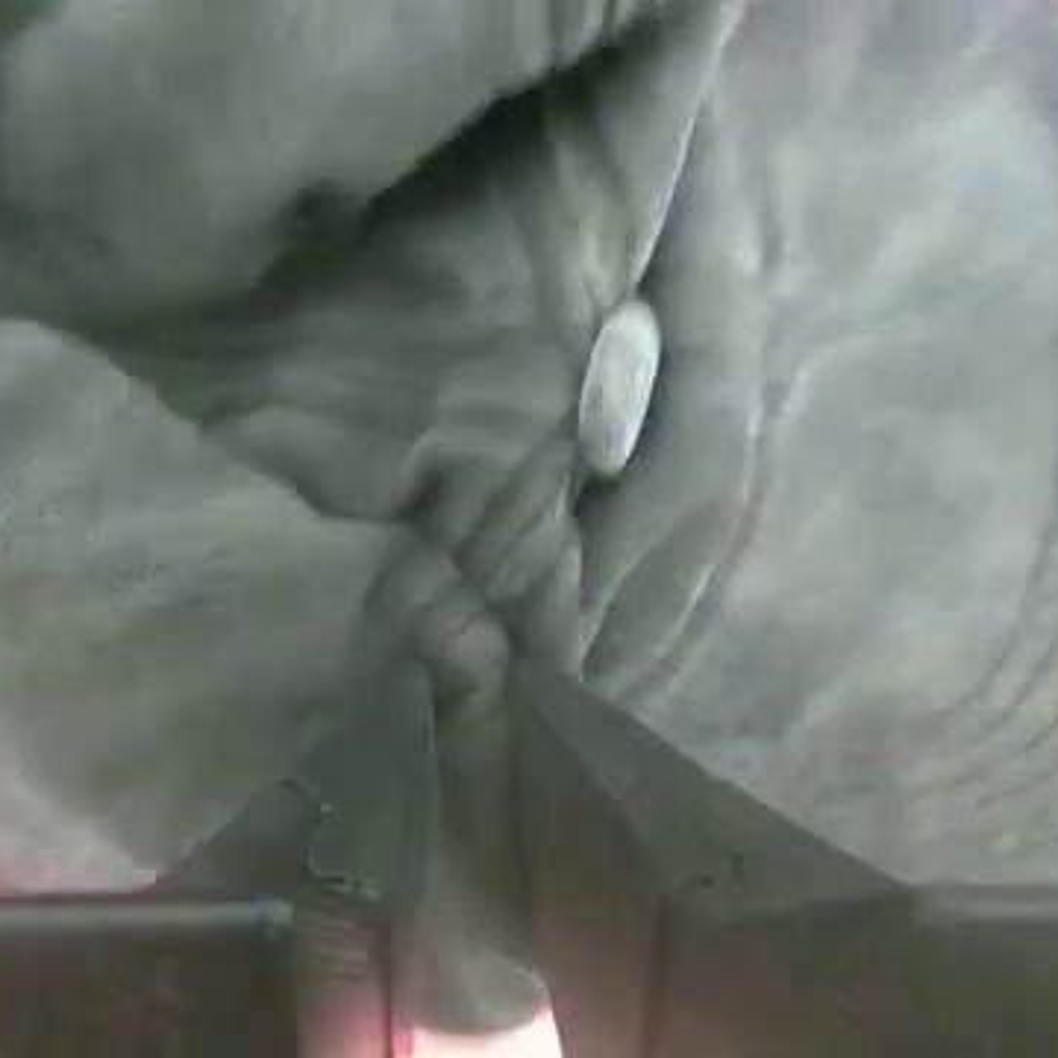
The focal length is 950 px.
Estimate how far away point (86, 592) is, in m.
0.10
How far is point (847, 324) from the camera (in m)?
0.12
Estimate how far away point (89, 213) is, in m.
0.10
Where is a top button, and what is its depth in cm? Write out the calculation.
Pixel: (618, 383)
Edge pixels: (596, 473), (638, 302)
Span in the image = √((638 - 596)² + (473 - 302)²) = 176 px
Physical span ≈ 2.2 cm
Distance from the camera = focal length · physical span / span in the image = 950 · 2.2 / 176 = 11.9 cm
